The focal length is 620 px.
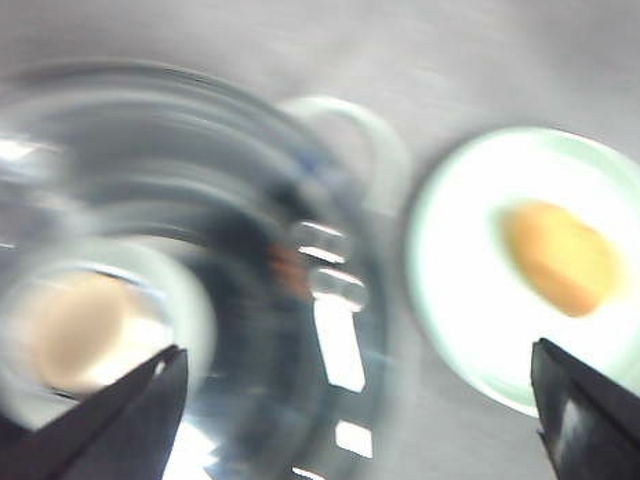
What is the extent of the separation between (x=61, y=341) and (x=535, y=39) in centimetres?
42.7

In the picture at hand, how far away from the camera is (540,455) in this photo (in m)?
0.42

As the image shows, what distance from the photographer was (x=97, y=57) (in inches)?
17.11

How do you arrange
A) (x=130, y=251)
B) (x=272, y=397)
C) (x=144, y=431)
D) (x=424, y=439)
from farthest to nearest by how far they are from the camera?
(x=424, y=439) → (x=272, y=397) → (x=130, y=251) → (x=144, y=431)

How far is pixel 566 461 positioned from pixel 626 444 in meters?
0.02

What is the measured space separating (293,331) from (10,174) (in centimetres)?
16.6

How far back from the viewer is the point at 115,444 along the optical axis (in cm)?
9.8

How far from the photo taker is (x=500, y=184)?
45.9 cm

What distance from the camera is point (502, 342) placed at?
0.44 m

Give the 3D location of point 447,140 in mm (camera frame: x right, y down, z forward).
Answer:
(95, -75, 461)

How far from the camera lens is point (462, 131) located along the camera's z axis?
0.46m

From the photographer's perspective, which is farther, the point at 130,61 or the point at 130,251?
the point at 130,61

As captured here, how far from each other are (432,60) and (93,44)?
0.24 m

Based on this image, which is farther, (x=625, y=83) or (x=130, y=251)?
(x=625, y=83)

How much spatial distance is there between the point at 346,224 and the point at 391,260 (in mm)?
153

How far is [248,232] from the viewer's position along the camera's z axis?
369 millimetres

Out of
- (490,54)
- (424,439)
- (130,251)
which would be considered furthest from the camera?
(490,54)

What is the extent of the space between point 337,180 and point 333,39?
213mm

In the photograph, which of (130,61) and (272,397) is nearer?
(272,397)

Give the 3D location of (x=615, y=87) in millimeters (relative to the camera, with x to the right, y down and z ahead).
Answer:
(241, -124, 492)

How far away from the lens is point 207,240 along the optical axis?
0.37m

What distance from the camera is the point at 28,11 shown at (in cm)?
43.4

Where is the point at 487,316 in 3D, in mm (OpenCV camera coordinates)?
(118, 54, 438)
